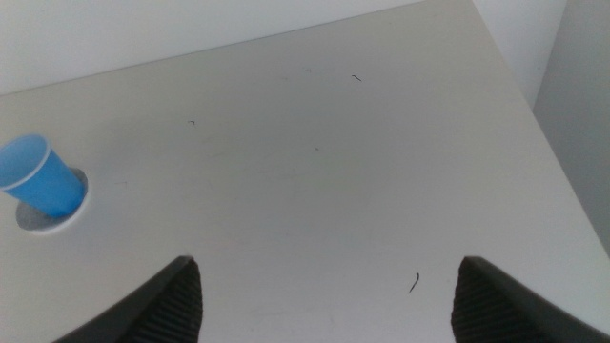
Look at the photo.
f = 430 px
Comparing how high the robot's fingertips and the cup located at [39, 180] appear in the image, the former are lower.
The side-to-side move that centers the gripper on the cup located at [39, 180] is 26.9 cm left.
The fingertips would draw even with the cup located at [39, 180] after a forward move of 29.5 cm.
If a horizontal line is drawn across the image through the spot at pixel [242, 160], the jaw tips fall below it.
